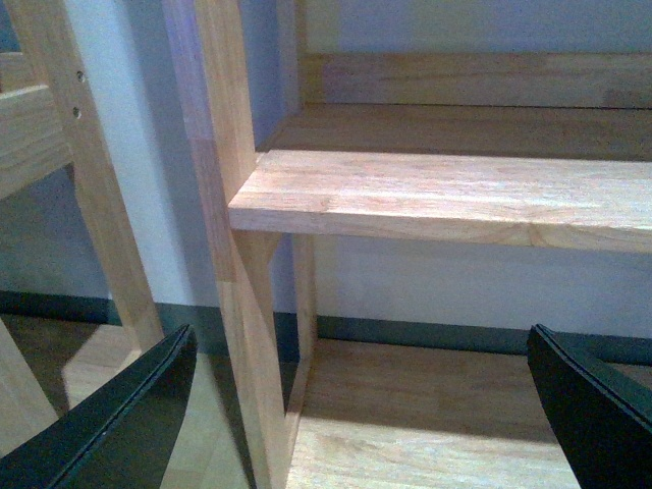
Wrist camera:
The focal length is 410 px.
Checking the spot at 242,131 against the spot at 442,444, the one with less depth is the spot at 242,131.
Checking the spot at 334,170 against the spot at 368,123, the one with less depth is the spot at 334,170.
